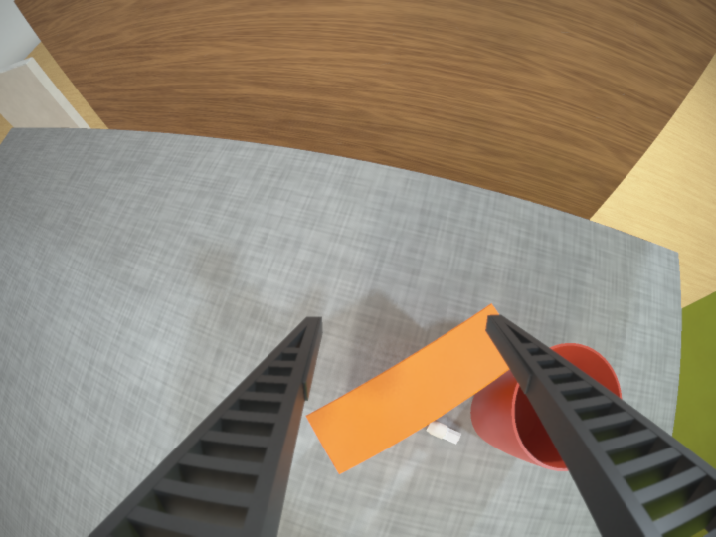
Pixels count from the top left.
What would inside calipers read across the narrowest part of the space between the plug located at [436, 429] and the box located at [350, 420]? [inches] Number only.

0.5

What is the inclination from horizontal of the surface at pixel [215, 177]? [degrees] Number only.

0

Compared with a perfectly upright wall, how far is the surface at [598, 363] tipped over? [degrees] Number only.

1

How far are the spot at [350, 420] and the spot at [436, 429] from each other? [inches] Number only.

6.6

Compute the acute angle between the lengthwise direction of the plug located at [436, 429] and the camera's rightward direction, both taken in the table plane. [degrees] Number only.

28

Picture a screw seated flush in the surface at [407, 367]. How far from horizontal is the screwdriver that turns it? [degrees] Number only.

90

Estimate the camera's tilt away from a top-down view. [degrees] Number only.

23

